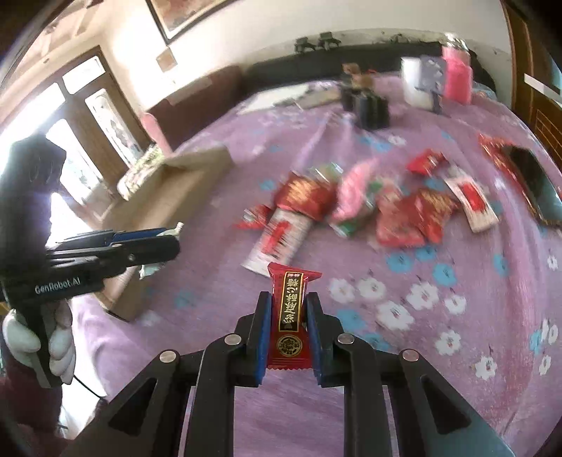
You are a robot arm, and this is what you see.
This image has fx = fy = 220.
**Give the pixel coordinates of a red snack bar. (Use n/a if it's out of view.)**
(290, 313)

